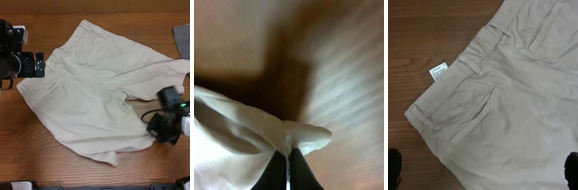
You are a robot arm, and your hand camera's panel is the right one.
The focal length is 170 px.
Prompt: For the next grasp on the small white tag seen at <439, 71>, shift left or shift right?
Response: From what I can see, left.

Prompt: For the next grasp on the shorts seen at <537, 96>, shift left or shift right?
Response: From what I can see, right.

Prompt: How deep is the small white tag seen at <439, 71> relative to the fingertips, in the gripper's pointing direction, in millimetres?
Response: Something like 271 mm.

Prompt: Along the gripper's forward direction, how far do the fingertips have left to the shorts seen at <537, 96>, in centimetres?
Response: About 26.6 cm.

